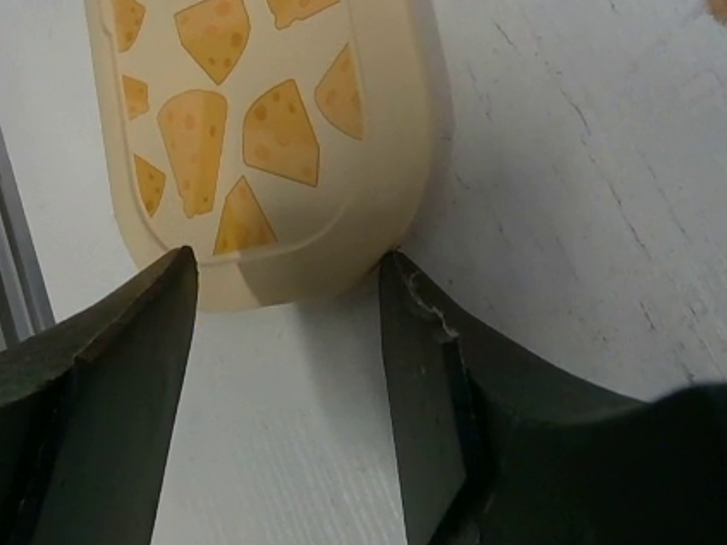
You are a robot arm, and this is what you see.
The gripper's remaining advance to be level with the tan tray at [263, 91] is 0.04 meters.
